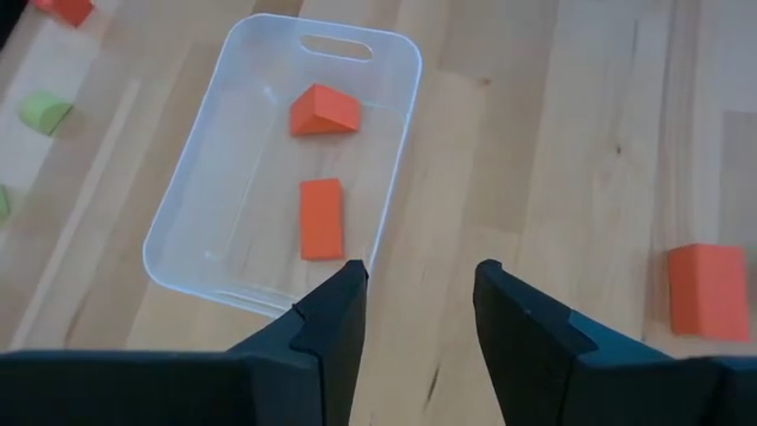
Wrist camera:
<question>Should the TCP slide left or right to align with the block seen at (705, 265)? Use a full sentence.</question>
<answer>From the hand's current position, the block seen at (705, 265) is to the right.</answer>
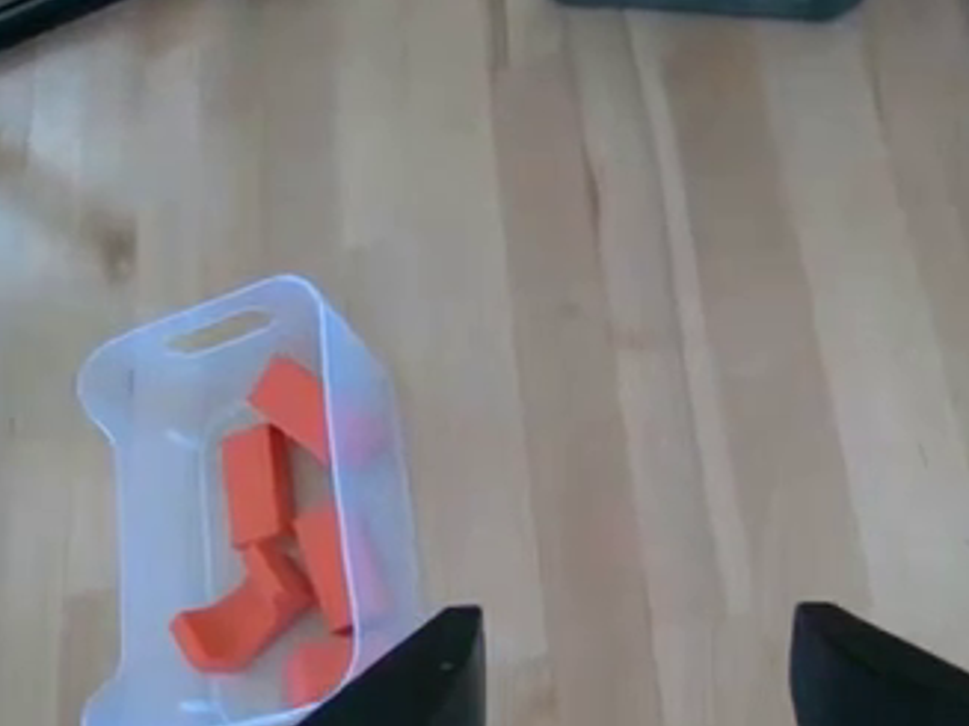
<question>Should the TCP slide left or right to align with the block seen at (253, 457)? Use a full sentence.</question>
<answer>From the hand's current position, the block seen at (253, 457) is to the left.</answer>
